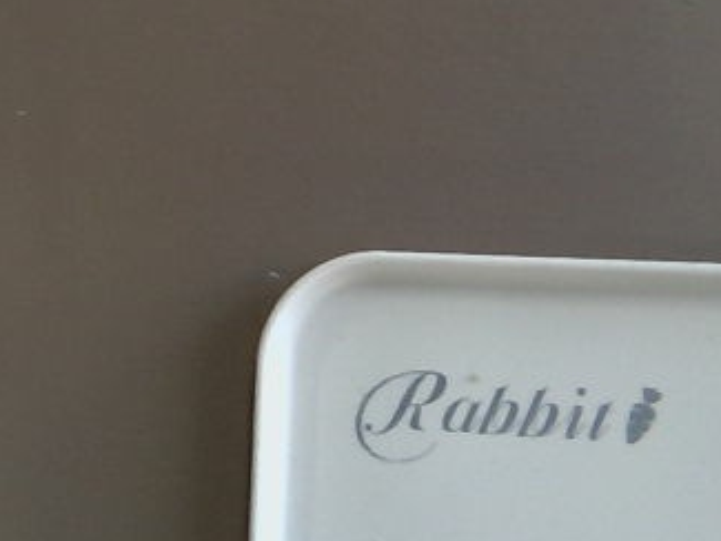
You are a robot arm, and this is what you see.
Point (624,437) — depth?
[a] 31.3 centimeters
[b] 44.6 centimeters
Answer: [a] 31.3 centimeters
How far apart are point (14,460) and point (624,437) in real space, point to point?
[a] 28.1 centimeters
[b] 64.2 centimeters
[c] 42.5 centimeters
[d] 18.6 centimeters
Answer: [d] 18.6 centimeters
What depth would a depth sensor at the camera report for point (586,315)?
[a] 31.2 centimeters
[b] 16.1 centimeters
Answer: [a] 31.2 centimeters
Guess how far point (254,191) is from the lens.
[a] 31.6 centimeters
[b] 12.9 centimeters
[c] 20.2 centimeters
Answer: [a] 31.6 centimeters
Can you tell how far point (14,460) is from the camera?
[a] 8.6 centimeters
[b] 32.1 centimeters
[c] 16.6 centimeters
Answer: [b] 32.1 centimeters
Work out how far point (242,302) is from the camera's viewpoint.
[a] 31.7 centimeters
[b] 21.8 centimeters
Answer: [a] 31.7 centimeters
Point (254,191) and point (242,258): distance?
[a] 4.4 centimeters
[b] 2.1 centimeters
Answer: [b] 2.1 centimeters
